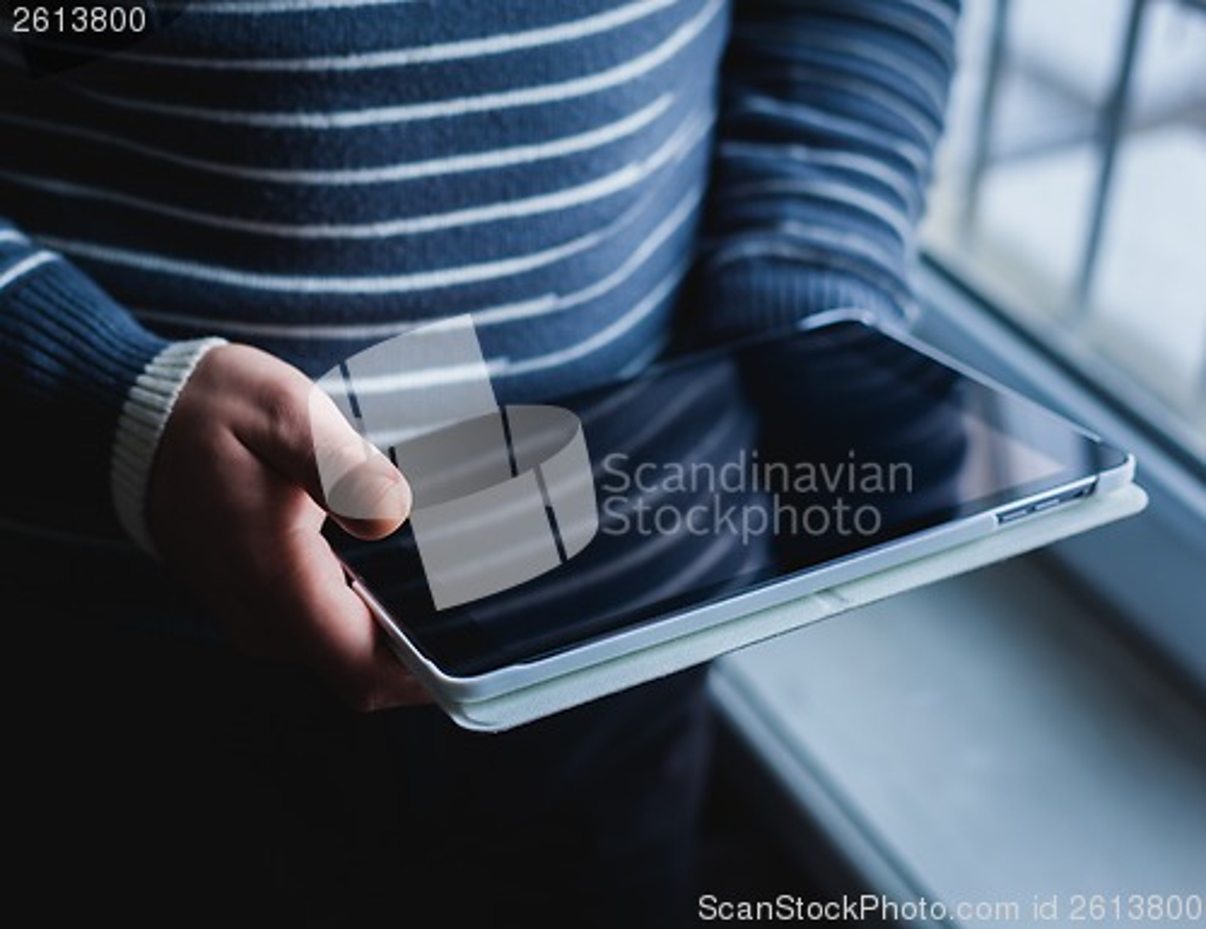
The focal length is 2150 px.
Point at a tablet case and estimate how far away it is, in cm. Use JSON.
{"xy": [789, 614], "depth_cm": 60.3}
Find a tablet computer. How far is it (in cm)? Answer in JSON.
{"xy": [719, 510], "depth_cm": 66.7}
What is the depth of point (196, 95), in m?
0.653
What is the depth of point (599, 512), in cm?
66.5
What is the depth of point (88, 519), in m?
0.685
